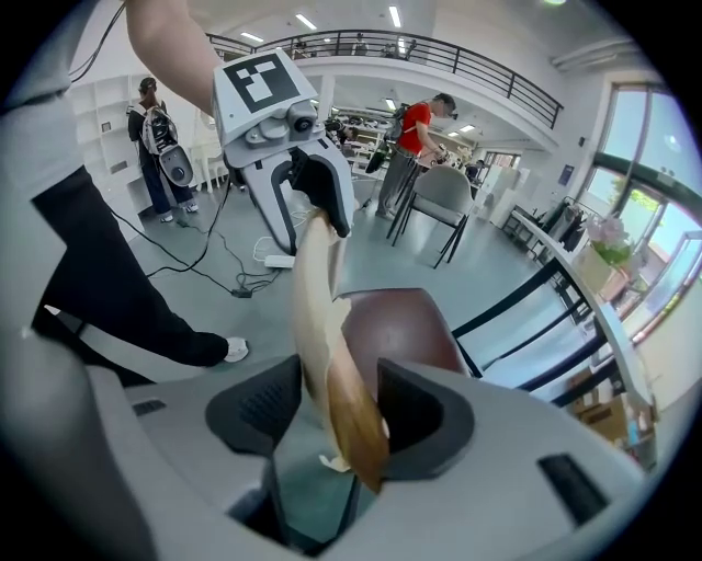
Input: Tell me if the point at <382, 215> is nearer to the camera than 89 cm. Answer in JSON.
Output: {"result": false}
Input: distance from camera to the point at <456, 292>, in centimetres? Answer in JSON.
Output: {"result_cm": 122.8}
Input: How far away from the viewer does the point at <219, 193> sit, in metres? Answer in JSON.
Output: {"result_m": 1.918}
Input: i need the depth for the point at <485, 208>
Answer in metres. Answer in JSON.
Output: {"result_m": 3.552}
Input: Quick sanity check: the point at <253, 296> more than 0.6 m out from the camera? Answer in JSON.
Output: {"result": true}
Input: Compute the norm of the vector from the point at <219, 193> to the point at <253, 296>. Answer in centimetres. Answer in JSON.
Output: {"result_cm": 210.1}
